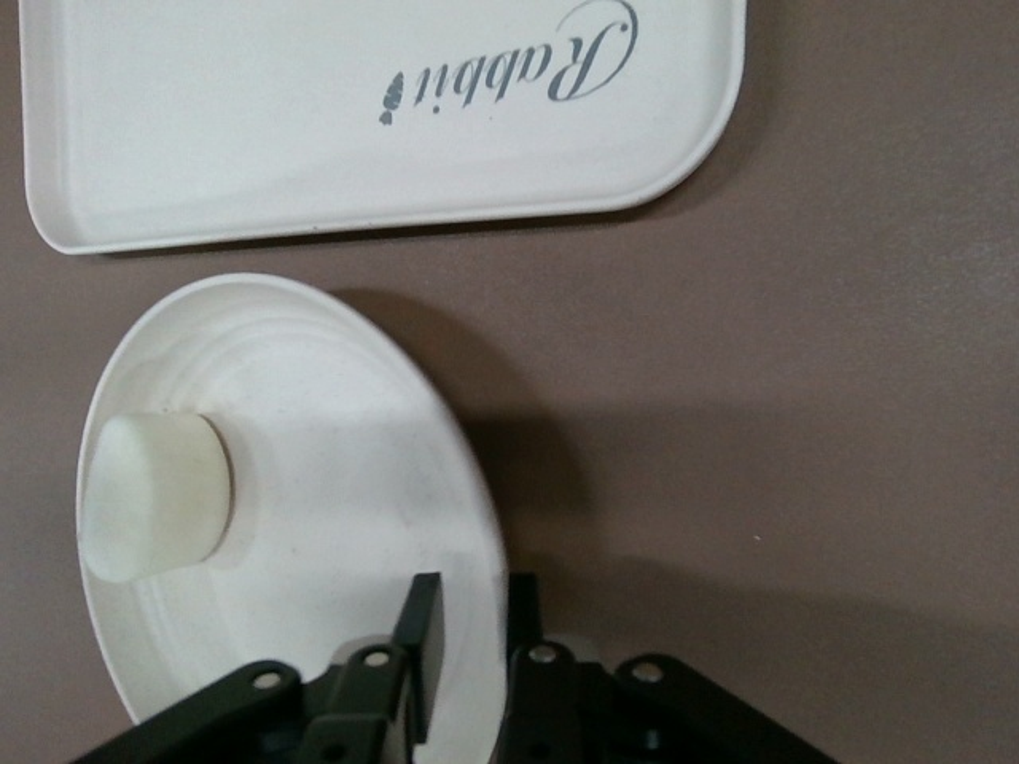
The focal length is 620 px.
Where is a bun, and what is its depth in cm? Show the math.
Position in the image: (156, 495)
Opposite edges: (155, 414), (155, 575)
Size in the image = 575 − 414 = 161 px
Physical size ≈ 5.7 cm
Distance = focal length × physical size / size in the image = 620 × 5.7 / 161 = 22.0 cm
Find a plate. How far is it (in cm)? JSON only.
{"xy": [287, 526], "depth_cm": 22.0}
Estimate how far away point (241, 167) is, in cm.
22.5
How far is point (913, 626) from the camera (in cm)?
14.7
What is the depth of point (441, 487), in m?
0.188
